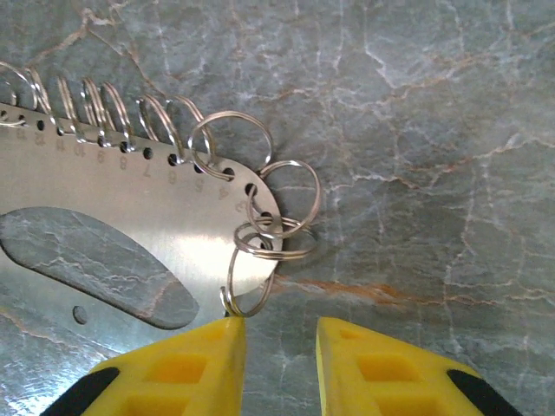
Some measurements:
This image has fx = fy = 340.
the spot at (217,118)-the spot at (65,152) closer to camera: the spot at (217,118)
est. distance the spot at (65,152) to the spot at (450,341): 14.0 centimetres
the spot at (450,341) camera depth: 8.9 centimetres
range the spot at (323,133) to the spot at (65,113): 9.7 centimetres
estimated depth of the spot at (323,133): 9.3 centimetres
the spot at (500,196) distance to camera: 8.1 centimetres
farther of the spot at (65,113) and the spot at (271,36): the spot at (65,113)
